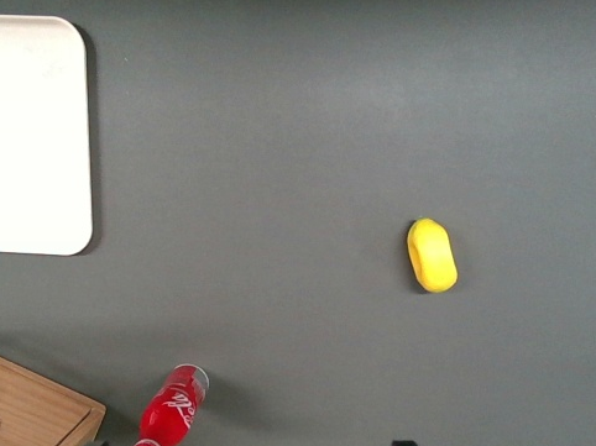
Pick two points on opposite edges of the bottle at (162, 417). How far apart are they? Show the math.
Physical size ~ 4.8 cm
Endpoints: (148, 408), (186, 433)
Apparent size = sqrt((186 - 148)**2 + (433 - 408)**2) = 45 px
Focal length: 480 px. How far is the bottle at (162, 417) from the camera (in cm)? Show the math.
Distance = focal length * physical size / apparent size = 480 * 4.8 / 45 = 51.2 cm
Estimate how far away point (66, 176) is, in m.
0.560
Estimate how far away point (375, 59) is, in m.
0.519
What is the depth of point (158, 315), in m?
0.597
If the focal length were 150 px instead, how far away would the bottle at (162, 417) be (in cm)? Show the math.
Distance = focal length * physical size / apparent size = 150 * 4.8 / 45 = 16.0 cm
